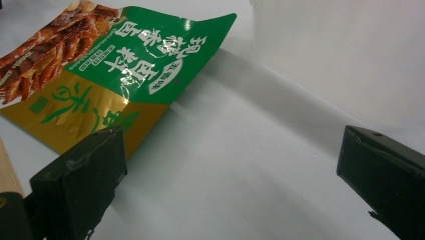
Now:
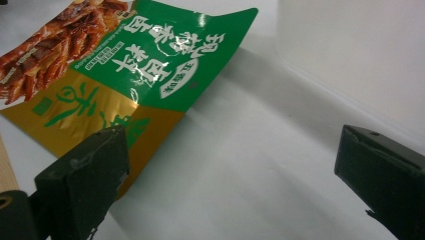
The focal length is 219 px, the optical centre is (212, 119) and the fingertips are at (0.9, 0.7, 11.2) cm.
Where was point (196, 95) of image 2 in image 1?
[181, 90]
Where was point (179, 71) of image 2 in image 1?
[166, 70]
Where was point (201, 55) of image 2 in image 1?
[186, 56]
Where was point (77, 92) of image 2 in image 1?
[72, 91]
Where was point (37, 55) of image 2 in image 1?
[33, 58]
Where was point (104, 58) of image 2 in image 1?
[97, 60]
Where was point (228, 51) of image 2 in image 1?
[209, 52]
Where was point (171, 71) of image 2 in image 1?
[159, 71]
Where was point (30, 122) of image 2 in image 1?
[27, 120]
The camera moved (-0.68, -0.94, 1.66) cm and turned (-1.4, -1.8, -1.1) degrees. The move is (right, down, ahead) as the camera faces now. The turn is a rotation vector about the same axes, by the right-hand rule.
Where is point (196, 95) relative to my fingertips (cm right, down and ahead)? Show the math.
In image 1: (181, 90)
Lens distortion: small
With the camera's turn undone = (181, 90) rotated by (1.4, 1.8, 1.1) degrees = (189, 84)
Shift in y = 84 - 95 = -11 px
Pixels from centre = 84 - 119 = -35 px
Depth = (focal length * move down - pixels from centre * move ahead) / shift = (219 * (-0.94) - (-35) * 1.66) / (-11) = (-205.86 - (-58.1)) / (-11) = -147.76 / (-11) = 13.4 cm
Right of the camera = (x - centre x) * depth / focal length = (196 - 212) * 13.4 / 219 = -1.0 cm
Down from the camera = (y - centre y) * depth / focal length = (95 - 119) * 13.4 / 219 = -1.5 cm
Offset = (right, down, depth) - fingertips = (-1.0, -1.5, 13.4) - (0.9, 0.7, 11.2) = (-1.9, -2.2, 2.2) cm
Would the fingertips close on that exact spot? no
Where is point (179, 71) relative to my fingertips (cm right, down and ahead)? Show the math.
In image 1: (166, 70)
Lens distortion: small
With the camera's turn undone = (166, 70) rotated by (1.4, 1.8, 1.1) degrees = (174, 64)
Shift in y = 64 - 71 = -7 px, too small to triangulate
Depth by eye ≈ 16.2 cm
Right of the camera = (x - centre x) * depth / focal length = (179 - 212) * 16.2 / 219 = -2.4 cm
Down from the camera = (y - centre y) * depth / focal length = (71 - 119) * 16.2 / 219 = -3.6 cm
Offset = (right, down, depth) - fingertips = (-2.4, -3.6, 16.2) - (0.9, 0.7, 11.2) = (-3.3, -4.3, 5.0) cm
Would the fingertips close on that exact spot? no
